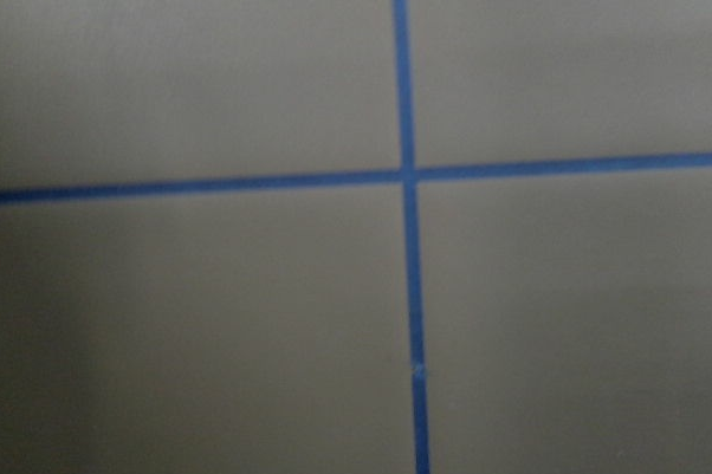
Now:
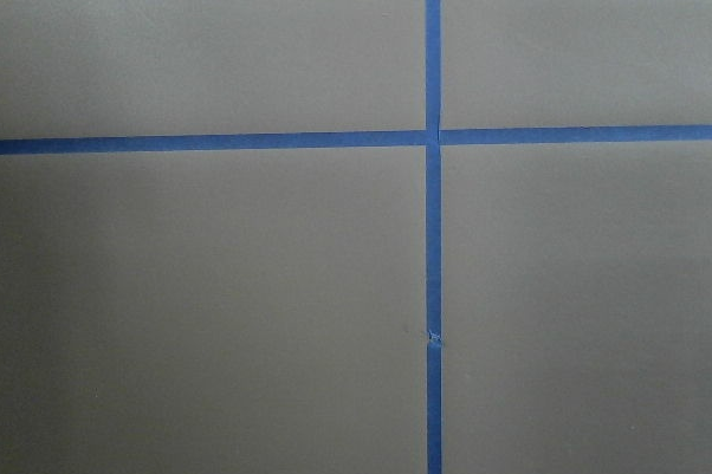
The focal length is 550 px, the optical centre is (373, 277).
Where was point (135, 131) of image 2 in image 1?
[130, 180]
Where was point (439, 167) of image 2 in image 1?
[417, 203]
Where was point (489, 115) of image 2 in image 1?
[463, 152]
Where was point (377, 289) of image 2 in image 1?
[362, 322]
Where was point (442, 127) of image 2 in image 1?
[418, 165]
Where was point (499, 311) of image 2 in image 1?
[481, 341]
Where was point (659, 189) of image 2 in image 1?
[634, 218]
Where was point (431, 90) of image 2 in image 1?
[406, 130]
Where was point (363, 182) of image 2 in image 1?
[345, 220]
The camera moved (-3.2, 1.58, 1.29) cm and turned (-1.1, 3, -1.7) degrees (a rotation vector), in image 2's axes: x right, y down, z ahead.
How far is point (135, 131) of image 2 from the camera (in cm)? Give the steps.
Same point in image 1: (130, 180)
Lens distortion: small
With the camera's turn undone = (130, 180) rotated by (1.1, -3, 1.7) degrees = (97, 159)
Disparity in x = 97 - 135 = -38 px
Pixels from centre = 97 - 373 = -276 px
Depth = (focal length * move right - pixels from centre * move ahead) / disparity = (550 * (-3.2) - (-276) * 1.29) / (-38) = (-1760 - (-356.04)) / (-38) = -1403.96 / (-38) = 36.9 cm
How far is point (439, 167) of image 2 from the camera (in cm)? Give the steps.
Same point in image 1: (417, 203)
Lens distortion: small
With the camera's turn undone = (417, 203) rotated by (1.1, -3, 1.7) degrees = (391, 193)
Disparity in x = 391 - 439 = -48 px
Pixels from centre = 391 - 373 = 18 px
Depth = (focal length * move right - pixels from centre * move ahead) / disparity = (550 * (-3.2) - 18 * 1.29) / (-48) = (-1760 - 23.22) / (-48) = -1783.22 / (-48) = 37.2 cm
